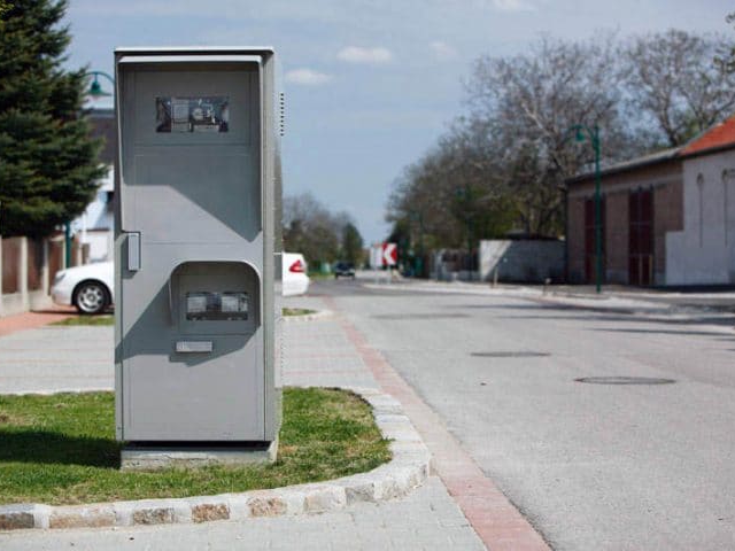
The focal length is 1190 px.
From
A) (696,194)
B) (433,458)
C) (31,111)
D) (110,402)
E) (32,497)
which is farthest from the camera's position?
(696,194)

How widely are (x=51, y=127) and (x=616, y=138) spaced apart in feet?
160

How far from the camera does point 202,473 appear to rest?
24.2 feet

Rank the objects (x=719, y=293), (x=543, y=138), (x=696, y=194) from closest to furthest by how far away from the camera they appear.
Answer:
(x=719, y=293) → (x=696, y=194) → (x=543, y=138)

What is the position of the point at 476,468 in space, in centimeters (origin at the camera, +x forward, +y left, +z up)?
(822, -75, -134)

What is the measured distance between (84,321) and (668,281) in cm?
4004

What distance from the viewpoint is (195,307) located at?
745cm

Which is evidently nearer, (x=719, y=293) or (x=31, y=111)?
(x=31, y=111)

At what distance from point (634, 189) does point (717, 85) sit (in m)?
12.6

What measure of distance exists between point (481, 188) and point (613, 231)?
9736 mm

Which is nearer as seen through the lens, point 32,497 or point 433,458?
point 32,497

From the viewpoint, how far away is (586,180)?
7208 cm

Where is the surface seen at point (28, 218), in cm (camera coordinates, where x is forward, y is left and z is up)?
(3034, 860, 144)

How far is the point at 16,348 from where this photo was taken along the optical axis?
19.4 m

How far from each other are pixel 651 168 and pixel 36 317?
138 feet

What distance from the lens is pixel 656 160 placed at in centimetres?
6130

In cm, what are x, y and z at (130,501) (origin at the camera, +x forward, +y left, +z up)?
(661, 131, -125)

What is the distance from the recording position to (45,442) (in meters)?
8.69

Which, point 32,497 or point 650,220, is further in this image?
point 650,220

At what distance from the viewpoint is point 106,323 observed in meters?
25.3

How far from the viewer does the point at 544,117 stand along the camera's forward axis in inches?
2778

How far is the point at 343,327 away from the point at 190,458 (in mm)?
16685

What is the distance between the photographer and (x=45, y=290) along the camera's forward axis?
32.6 meters
